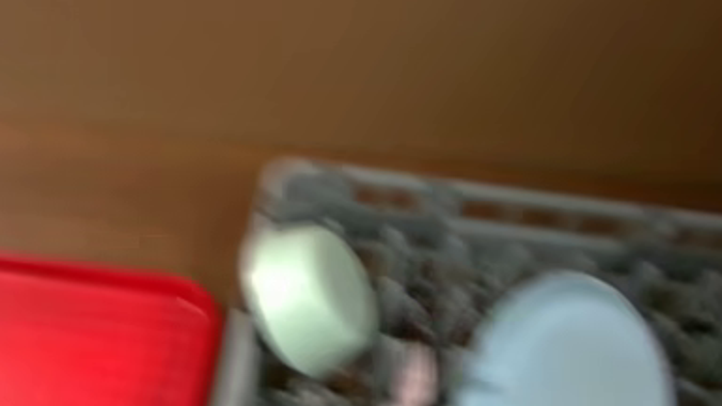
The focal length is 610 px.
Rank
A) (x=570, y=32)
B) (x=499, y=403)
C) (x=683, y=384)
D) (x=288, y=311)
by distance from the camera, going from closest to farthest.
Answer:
(x=288, y=311), (x=499, y=403), (x=683, y=384), (x=570, y=32)

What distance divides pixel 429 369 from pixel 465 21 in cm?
32.9

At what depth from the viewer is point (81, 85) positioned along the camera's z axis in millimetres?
650

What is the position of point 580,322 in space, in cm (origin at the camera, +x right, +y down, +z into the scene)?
(14.5, 8.1, 42.9)

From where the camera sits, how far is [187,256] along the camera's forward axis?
0.592 meters

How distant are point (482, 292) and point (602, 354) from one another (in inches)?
6.97

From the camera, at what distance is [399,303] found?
1.740ft

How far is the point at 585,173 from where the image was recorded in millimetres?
745

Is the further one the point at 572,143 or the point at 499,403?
the point at 572,143

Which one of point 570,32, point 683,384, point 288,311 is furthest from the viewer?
point 570,32

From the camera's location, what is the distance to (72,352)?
0.501 m

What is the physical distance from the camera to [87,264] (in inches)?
21.55

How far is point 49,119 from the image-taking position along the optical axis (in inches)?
26.79

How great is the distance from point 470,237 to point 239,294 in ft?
0.735

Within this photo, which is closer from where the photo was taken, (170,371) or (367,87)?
(170,371)

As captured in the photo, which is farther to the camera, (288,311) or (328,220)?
(328,220)

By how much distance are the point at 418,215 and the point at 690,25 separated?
31.1 centimetres

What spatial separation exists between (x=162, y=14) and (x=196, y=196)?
0.189m

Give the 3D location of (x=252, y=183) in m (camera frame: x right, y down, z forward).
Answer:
(-0.121, -0.022, 0.670)

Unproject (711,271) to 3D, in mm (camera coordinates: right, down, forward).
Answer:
(315, 64, 598)

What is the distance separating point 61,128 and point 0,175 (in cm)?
9.2

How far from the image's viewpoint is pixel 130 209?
0.623 meters

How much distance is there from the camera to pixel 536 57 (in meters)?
0.645
